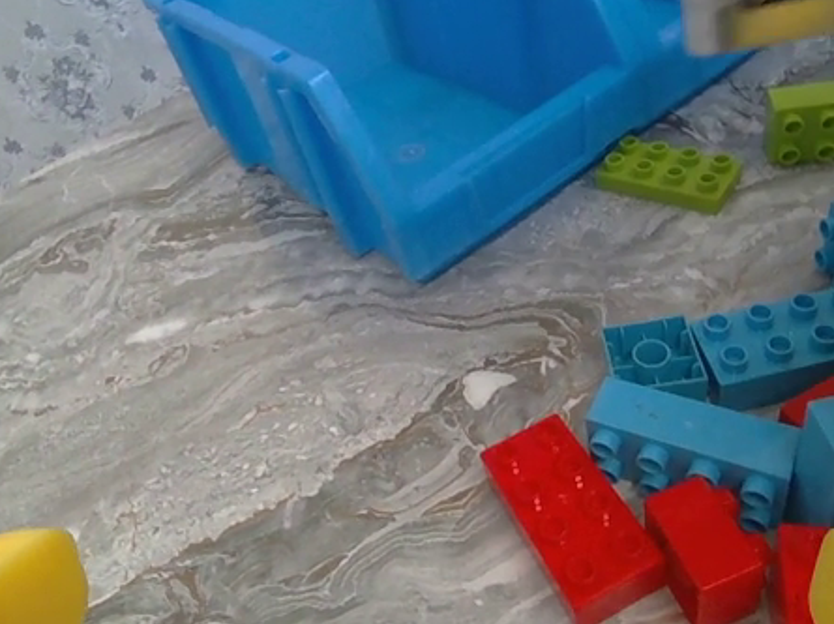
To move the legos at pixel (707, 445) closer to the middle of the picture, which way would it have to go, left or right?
left
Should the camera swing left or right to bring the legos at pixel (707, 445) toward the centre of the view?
right
